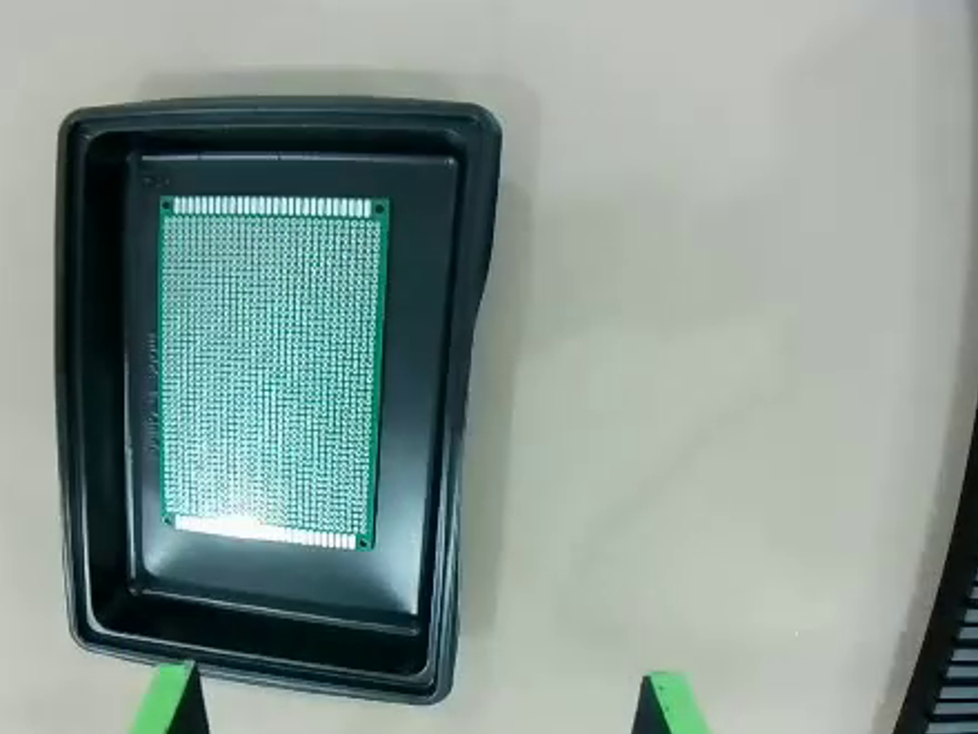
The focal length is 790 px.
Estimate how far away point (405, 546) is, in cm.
27.4
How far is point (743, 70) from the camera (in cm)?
21.6
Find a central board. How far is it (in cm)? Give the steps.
Position in the image: (272, 372)
Edge pixels: (261, 538), (275, 196)
Size in the image = sqrt((275 - 261)^2 + (538 - 196)^2) = 342 px
Physical size: about 12.0 cm
Depth = focal length * physical size / size in the image = 790 * 12.0 / 342 = 27.7 cm
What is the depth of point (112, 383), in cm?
26.5
